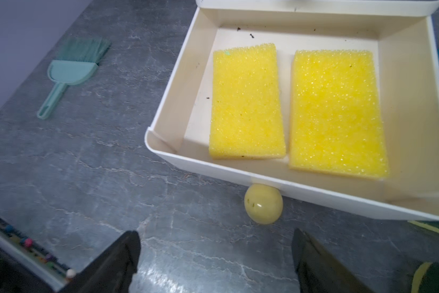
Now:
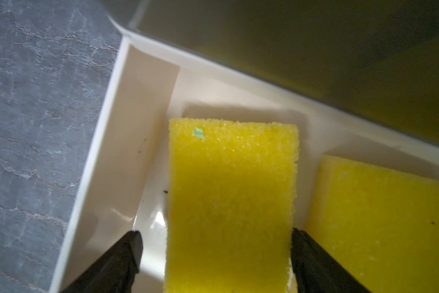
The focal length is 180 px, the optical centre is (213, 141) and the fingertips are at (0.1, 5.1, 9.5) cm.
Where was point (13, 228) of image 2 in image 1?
[96, 180]
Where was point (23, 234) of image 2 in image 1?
[101, 183]
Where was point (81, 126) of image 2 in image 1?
[148, 111]
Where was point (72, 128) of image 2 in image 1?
[143, 113]
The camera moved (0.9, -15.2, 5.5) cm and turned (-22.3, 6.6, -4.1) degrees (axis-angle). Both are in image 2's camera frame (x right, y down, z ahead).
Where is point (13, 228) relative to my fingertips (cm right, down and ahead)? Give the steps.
Same point in image 1: (96, 180)
Lens distortion: small
Corrected for the turn = (96, 180) rotated by (22.3, -6.6, 4.1) degrees = (64, 99)
Shift in y = 99 - 228 = -129 px
Pixels from centre = 99 - 141 = -42 px
Depth = (focal length × move down - pixels from centre × move ahead) / shift = (180 × (-15.2) - (-42) × 5.5) / (-129) = (-2736 - (-231)) / (-129) = -2505 / (-129) = 19.4 cm
Right of the camera ≈ -21.6 cm
Down from the camera ≈ 8.8 cm
Offset = (right, down, depth) - fingertips = (-21.6, 8.8, 19.4) - (0.1, 5.1, 9.5) = (-21.7, 3.7, 9.9) cm
Between the fingers? no
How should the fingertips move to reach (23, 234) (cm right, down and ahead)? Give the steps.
Same point in image 1: (101, 183)
Lens distortion: small
Corrected for the turn = (101, 183) rotated by (22.3, -6.6, 4.1) degrees = (70, 103)
Shift in y = 103 - 234 = -131 px
Pixels from centre = 103 - 141 = -38 px
Depth = (focal length × move down - pixels from centre × move ahead) / shift = (180 × (-15.2) - (-38) × 5.5) / (-131) = (-2736 - (-209)) / (-131) = -2527 / (-131) = 19.3 cm
Right of the camera ≈ -20.5 cm
Down from the camera ≈ 9.3 cm
Offset = (right, down, depth) - fingertips = (-20.5, 9.3, 19.3) - (0.1, 5.1, 9.5) = (-20.6, 4.2, 9.8) cm
Between the fingers? no
